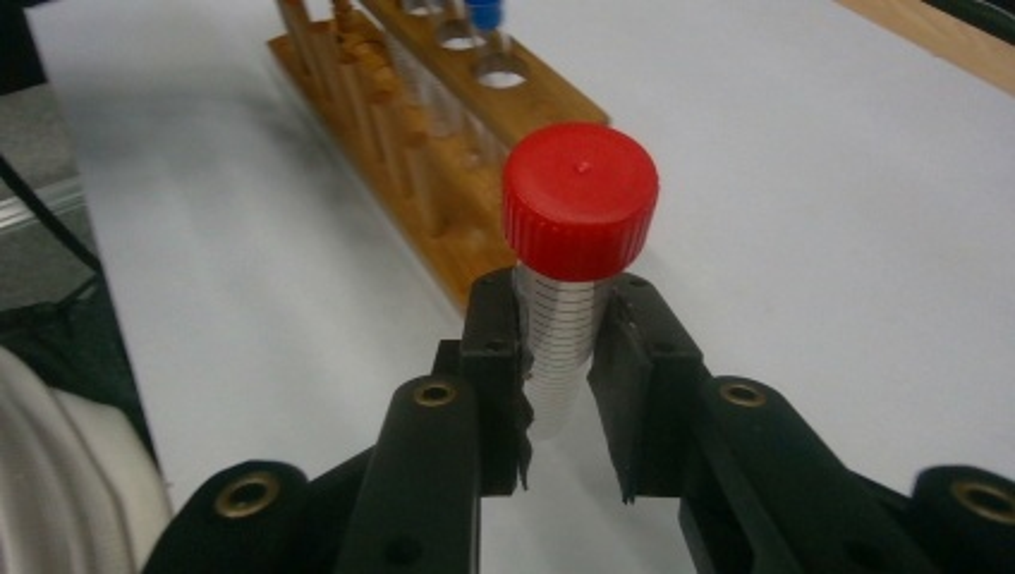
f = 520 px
Can I get the width of the cap at [580, 171]? -> ~17 mm.
Can you tell how far the wooden rack at [427, 168] is from the camera? -> ~208 mm.
